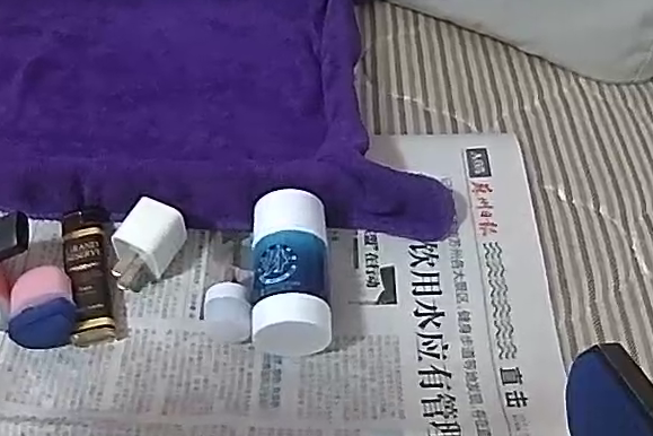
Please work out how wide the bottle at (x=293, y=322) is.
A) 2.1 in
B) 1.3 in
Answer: B
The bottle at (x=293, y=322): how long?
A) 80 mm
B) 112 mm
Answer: A
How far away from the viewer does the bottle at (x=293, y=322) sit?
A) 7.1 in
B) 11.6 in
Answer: B
